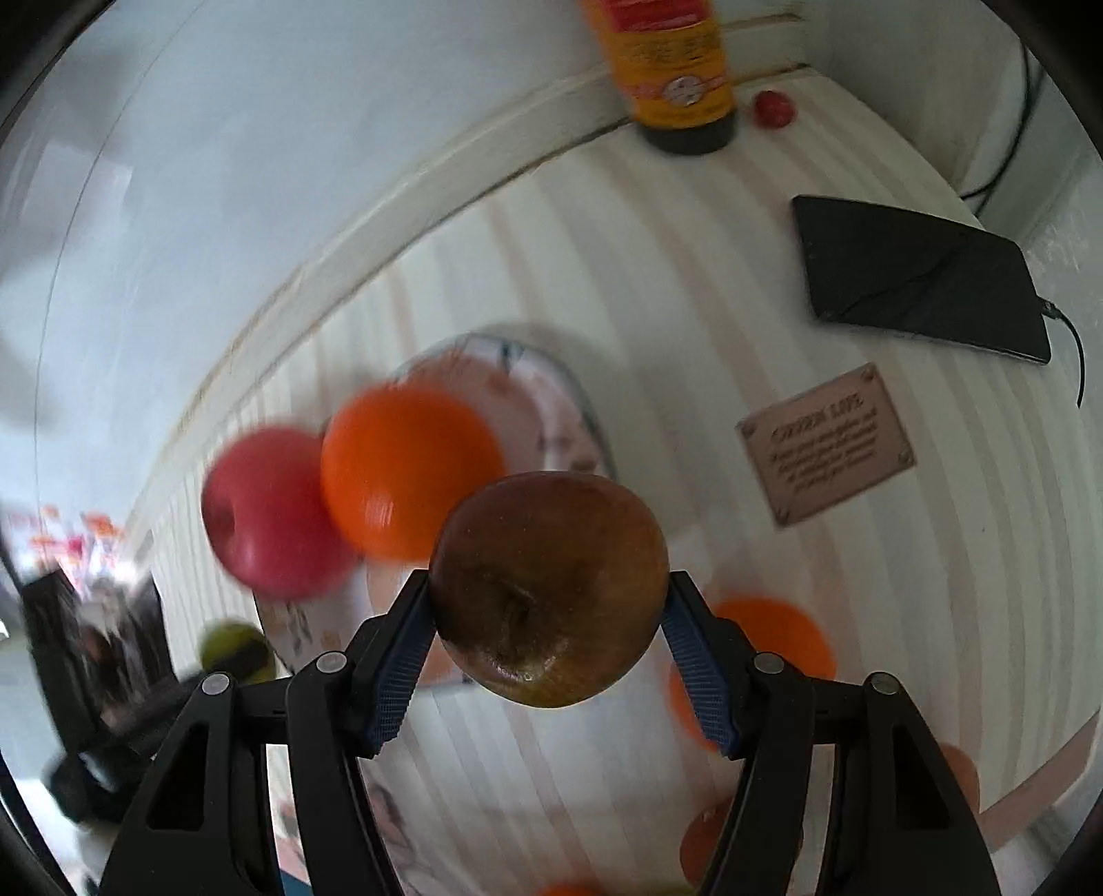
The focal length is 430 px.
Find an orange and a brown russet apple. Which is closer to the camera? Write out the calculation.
Orange: pixel (404, 452), depth: about 13.4 cm
Brown russet apple: pixel (549, 571), depth: about 9.0 cm
Depths: 9.0 < 13.4
Closer to the camera: brown russet apple
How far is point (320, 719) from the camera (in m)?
0.055
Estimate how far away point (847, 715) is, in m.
0.057
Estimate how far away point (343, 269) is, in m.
0.233
